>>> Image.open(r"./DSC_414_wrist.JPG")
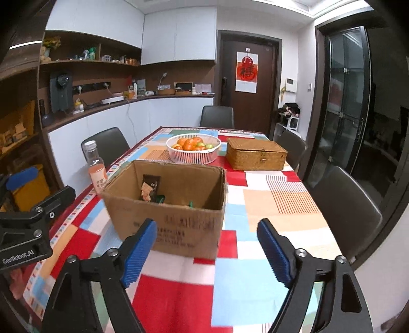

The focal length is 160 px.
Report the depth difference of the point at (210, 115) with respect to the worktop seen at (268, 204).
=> 4.1 ft.
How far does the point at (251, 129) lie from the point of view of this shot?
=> 8.1 ft.
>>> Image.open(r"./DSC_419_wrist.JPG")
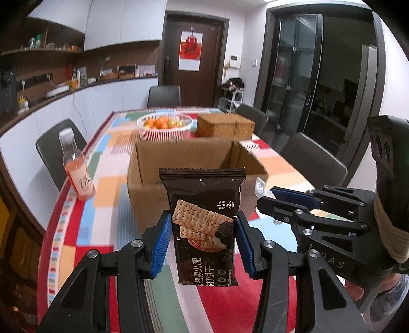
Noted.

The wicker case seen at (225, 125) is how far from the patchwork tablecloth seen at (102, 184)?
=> 1.7 ft.
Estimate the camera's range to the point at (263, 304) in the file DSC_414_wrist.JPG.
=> 0.7 ft.
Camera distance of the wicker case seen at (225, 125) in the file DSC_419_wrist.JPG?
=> 2.1 ft.
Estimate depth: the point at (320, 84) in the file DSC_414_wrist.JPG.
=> 4.2 ft.
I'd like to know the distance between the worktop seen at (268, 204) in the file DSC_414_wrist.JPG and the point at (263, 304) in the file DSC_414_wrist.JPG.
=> 1.0 ft.
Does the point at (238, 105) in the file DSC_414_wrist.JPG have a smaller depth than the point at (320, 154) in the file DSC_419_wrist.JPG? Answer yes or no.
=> No.
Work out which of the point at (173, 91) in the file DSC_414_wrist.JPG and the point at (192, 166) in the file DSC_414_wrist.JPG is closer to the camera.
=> The point at (192, 166) in the file DSC_414_wrist.JPG.
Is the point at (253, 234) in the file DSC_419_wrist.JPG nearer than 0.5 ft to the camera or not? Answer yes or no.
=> Yes.
